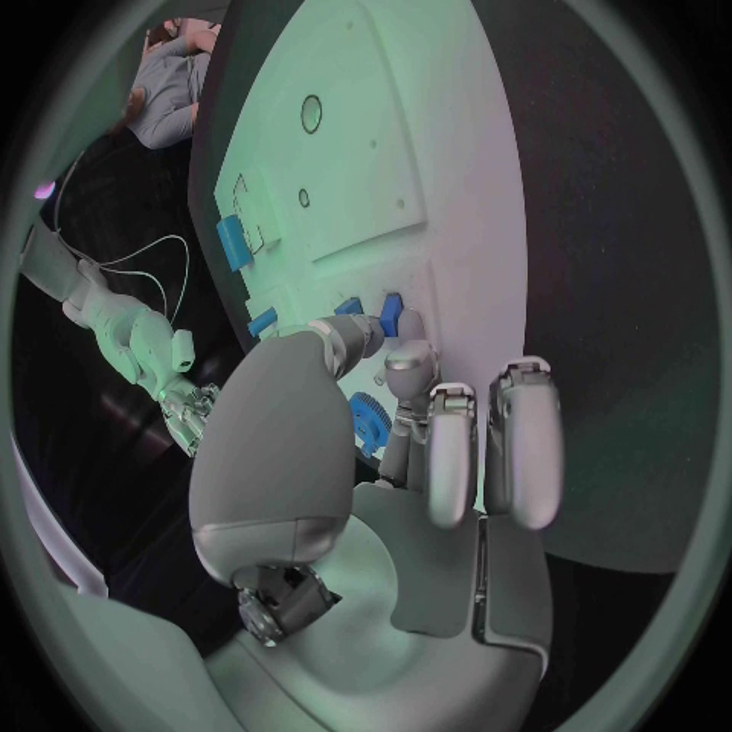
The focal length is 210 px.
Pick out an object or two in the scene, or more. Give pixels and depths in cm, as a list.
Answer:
- gear (366, 418): 21.6 cm

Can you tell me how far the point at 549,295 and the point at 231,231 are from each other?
0.327m

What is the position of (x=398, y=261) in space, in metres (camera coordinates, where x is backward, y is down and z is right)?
(-0.118, -0.051, 0.018)

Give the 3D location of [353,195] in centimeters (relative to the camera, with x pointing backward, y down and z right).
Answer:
(-11.3, -8.5, -1.0)

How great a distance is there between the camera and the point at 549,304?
8.1 cm

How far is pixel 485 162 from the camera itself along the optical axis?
6.9 centimetres

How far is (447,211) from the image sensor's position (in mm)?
92

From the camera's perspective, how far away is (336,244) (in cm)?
14.0

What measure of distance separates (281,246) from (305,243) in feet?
0.190

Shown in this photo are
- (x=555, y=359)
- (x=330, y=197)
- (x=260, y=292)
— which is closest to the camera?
(x=555, y=359)

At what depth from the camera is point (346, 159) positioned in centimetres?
10.3

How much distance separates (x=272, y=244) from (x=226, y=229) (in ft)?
0.312

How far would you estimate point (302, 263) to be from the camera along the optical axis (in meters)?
0.186

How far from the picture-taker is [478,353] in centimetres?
11.9

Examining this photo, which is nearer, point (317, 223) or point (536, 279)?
point (536, 279)

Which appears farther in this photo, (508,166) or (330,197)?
(330,197)

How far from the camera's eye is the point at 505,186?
70 mm

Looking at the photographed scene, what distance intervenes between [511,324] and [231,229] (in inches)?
12.31
